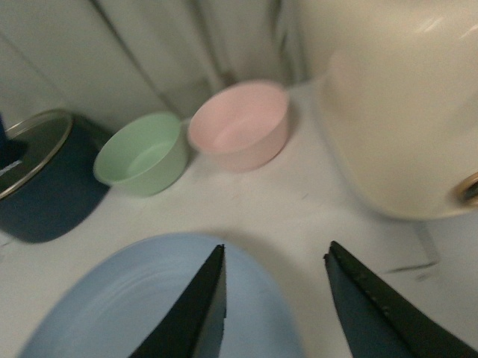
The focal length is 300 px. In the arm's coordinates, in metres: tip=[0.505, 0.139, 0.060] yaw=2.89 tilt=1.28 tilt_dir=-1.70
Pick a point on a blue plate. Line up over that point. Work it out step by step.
Blue plate: at (107, 315)
Going straight down, the gripper lands at: (328, 345)
Offset right in the image: about -0.190 m
Offset up in the image: about 0.038 m
Image right, in the arm's axes = (cos(yaw), sin(yaw)) = (cos(2.89), sin(2.89)) = (-0.969, 0.249)
Image up, in the arm's axes = (-sin(yaw), cos(yaw)) = (-0.249, -0.969)
Move = offset right * image right + offset up * image up = -0.190 * (-0.969, 0.249) + 0.038 * (-0.249, -0.969) = (0.175, -0.084) m
New position = tip + move = (0.505, 0.139) + (0.175, -0.084) = (0.680, 0.055) m
Length of the move = sqrt(0.175^2 + (-0.084)^2) = 0.194 m
Lined up before moving (within 0.02 m)? 0.194 >= 0.02, so no
